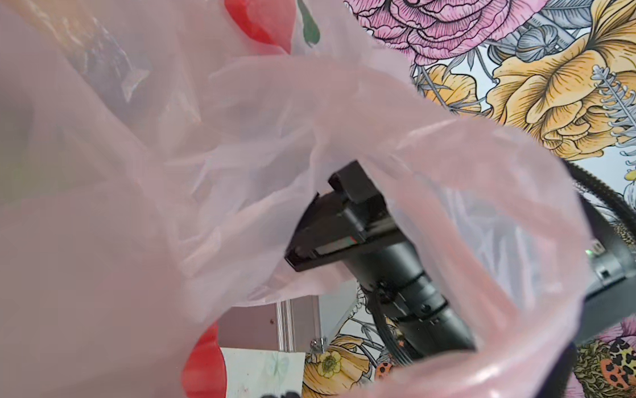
[request] The point at [624, 197] is how far from the camera?
(A) 140.4 centimetres
(B) 79.5 centimetres
(C) 248.1 centimetres
(D) 438.3 centimetres
[reply] B
[request] need distance the point at [424, 26] to the point at [586, 65]
(A) 48.0 centimetres
(B) 24.3 centimetres
[reply] B
[request] In terms of distance to the camera, which is greater: the point at [424, 26] or the point at [626, 128]?
(A) the point at [626, 128]
(B) the point at [424, 26]
[reply] A
[request] Looking at this photo, what's the depth of the point at [533, 68]?
(A) 162.8 centimetres
(B) 59.0 centimetres
(C) 35.5 centimetres
(D) 98.0 centimetres
[reply] B
[request] Which of the point at [587, 351] and the point at [586, 65] is at the greater distance from the camera?
(A) the point at [586, 65]
(B) the point at [587, 351]
[reply] B
[request] Guess how far the point at [486, 62] is from the lens.
(A) 58.8 centimetres
(B) 41.7 centimetres
[reply] A
